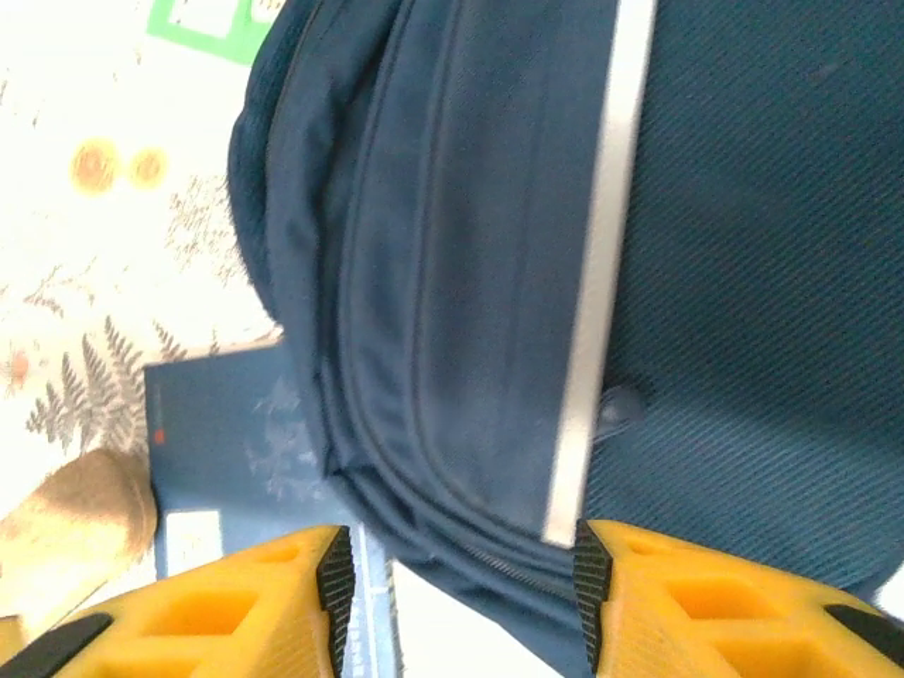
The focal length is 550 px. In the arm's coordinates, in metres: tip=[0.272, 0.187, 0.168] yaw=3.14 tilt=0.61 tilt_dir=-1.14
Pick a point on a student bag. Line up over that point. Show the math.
Student bag: at (735, 283)
Spot straight below the gripper: (536, 479)
Gap right in the image ~ 0.060 m
Gap up in the image ~ 0.057 m
Image right, in the arm's axes = (cos(yaw), sin(yaw)) = (cos(3.14), sin(3.14)) = (-1.000, 0.002)
Image up, in the arm's axes = (-sin(yaw), cos(yaw)) = (-0.002, -1.000)
Move = gap right * image right + gap up * image up = 0.060 * (-1.000, 0.002) + 0.057 * (-0.002, -1.000) = (-0.060, -0.057) m
Goal = tip + move = (0.272, 0.187) + (-0.060, -0.057) = (0.212, 0.130) m
Distance to move = sqrt((-0.060)**2 + (-0.057)**2) = 0.083 m
Lined up already (within 0.02 m)? 0.083 >= 0.02, so no
